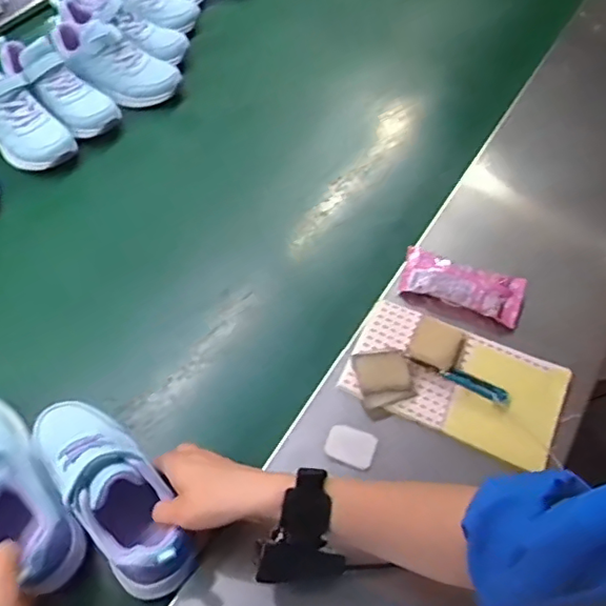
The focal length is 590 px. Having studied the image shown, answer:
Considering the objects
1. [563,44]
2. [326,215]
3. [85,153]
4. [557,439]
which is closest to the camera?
[557,439]

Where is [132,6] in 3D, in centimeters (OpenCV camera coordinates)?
(-26.1, -45.3, 90.4)

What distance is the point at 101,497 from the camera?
48.1 cm

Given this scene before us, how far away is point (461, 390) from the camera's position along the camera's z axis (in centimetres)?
59.6

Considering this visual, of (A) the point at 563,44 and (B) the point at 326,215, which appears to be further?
(A) the point at 563,44

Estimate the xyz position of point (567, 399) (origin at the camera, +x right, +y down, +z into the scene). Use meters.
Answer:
(0.269, 0.098, 0.601)

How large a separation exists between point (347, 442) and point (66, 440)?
10.31 inches

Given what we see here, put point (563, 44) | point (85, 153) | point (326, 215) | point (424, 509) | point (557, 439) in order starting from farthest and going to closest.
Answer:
point (563, 44)
point (85, 153)
point (326, 215)
point (557, 439)
point (424, 509)

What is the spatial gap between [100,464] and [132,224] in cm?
52.0

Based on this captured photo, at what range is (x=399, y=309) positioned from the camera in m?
0.656

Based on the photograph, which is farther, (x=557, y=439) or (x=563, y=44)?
(x=563, y=44)

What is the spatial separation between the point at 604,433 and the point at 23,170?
1.216 m

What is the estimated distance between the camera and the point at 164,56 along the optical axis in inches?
34.40

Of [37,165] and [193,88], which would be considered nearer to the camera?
[37,165]

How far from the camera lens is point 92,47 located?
2.770ft

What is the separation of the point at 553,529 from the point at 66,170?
0.758 metres

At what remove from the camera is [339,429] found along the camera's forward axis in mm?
573

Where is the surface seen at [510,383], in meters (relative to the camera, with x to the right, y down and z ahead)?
(0.214, 0.083, 0.608)

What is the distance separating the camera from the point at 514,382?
1.994 feet

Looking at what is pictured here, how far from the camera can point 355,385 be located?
60.2cm

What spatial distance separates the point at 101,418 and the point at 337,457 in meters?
0.229

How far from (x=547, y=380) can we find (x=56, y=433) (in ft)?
1.590

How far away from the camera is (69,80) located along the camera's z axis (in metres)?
0.826
